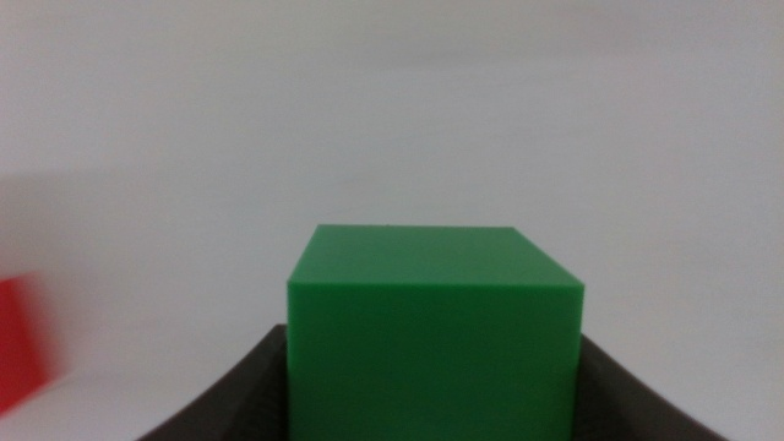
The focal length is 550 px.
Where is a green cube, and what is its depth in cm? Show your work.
Location: (436, 308)
Endpoints: (288, 333), (580, 333)
Span in pixels = 580 − 288 = 292 px
Physical span ≈ 5.6 cm
Depth = focal length × physical span ÷ span in pixels = 550 × 5.6 ÷ 292 = 10.5 cm
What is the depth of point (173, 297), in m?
0.26
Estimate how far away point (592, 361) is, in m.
0.10
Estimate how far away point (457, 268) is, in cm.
12.3
